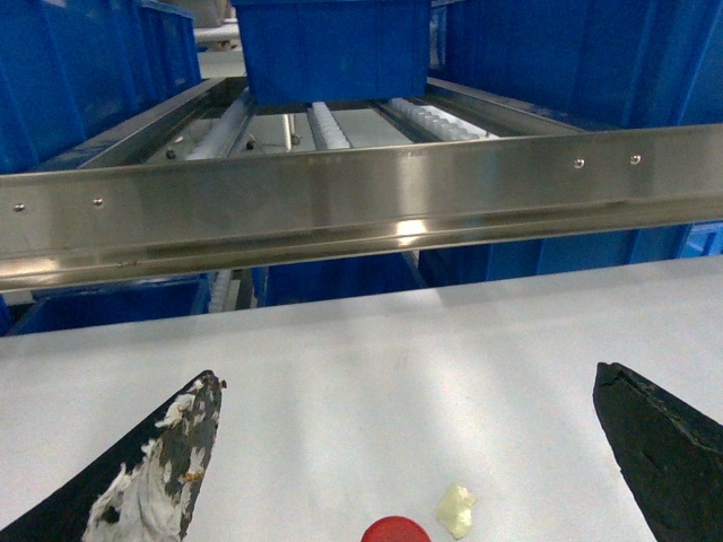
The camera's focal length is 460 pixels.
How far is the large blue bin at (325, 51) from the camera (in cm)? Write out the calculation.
Physical span ≈ 32.0 cm
Endpoints: (244, 51), (428, 51)
Span in the image = 428 − 244 = 184 px
Distance from the camera = focal length × physical span ÷ span in the image = 460 × 32.0 ÷ 184 = 80.0 cm
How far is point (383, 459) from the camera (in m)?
0.35
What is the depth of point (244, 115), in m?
0.78
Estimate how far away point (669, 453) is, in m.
0.08
